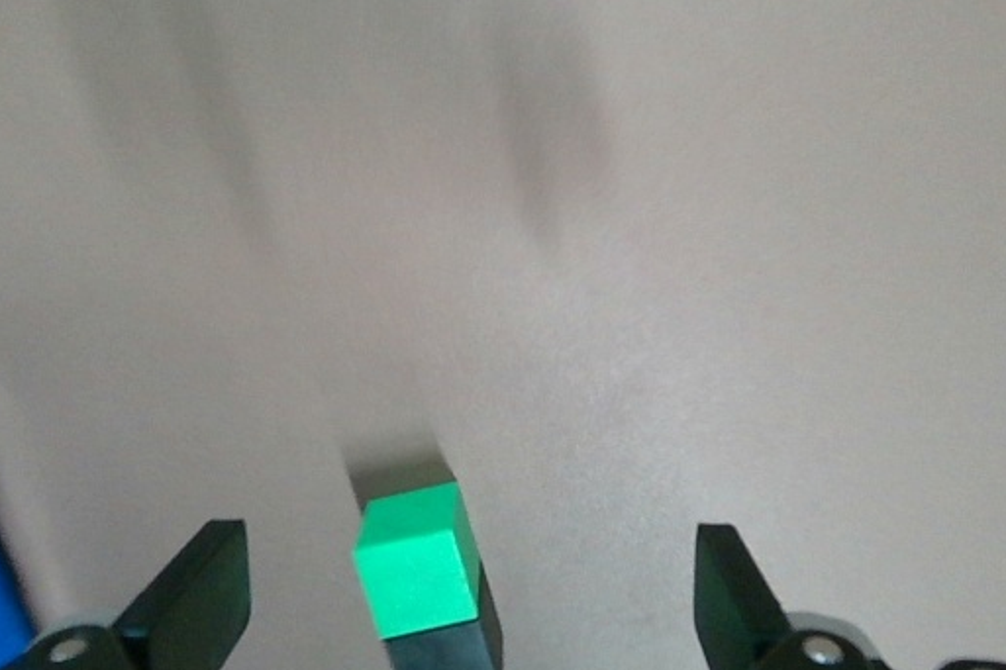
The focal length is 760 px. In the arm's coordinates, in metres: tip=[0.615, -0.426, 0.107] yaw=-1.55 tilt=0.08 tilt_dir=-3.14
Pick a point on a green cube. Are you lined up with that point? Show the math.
Green cube: pixel (414, 561)
Going straight down, the gripper lands at: (493, 401)
Error right in the picture: about -0.024 m
Error up in the picture: about -0.036 m
Picture right, in the arm's axes = (cos(yaw), sin(yaw)) = (cos(-1.55), sin(-1.55)) = (0.021, -1.000)
Picture up, in the arm's axes = (-sin(yaw), cos(yaw)) = (1.000, 0.021)
Move = error right * picture right + error up * picture up = -0.024 * (0.021, -1.000) + (-0.036) * (1.000, 0.021) = (-0.037, 0.023) m
New position = tip + move = (0.615, -0.426) + (-0.037, 0.023) = (0.578, -0.403) m
Length of the move = sqrt((-0.037)^2 + 0.023^2) = 0.044 m
Lined up (within 0.02 m)? 0.044 >= 0.02, so no
